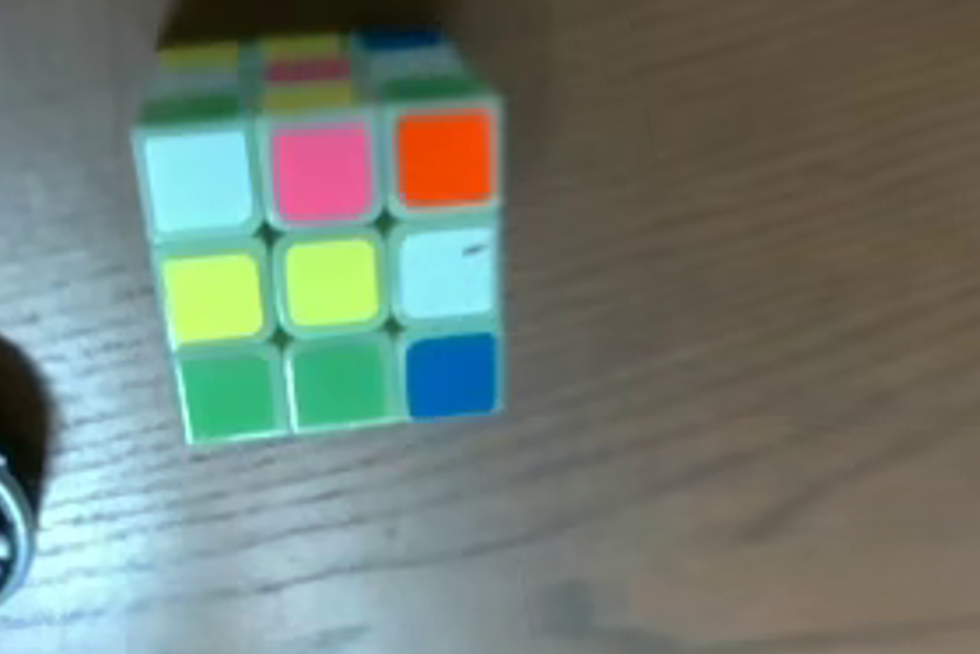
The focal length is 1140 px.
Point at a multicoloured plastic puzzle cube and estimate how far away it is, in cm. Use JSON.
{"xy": [316, 141], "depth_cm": 17.0}
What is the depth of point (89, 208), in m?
0.228
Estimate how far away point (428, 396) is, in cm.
19.3
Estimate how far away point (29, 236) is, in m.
0.229
